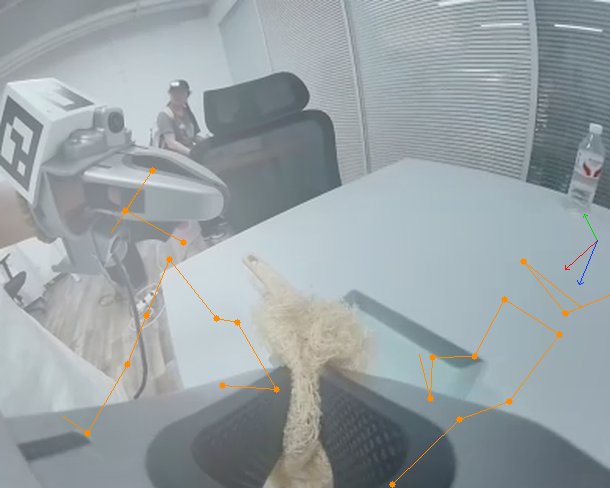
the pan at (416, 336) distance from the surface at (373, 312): 6 cm
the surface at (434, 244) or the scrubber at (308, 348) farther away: the surface at (434, 244)
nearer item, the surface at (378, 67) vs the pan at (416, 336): the pan at (416, 336)
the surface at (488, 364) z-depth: 18 cm
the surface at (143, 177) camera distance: 13 cm
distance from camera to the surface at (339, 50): 124 cm
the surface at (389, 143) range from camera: 132 cm
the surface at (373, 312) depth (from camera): 27 cm
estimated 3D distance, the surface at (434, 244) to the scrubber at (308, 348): 34 cm
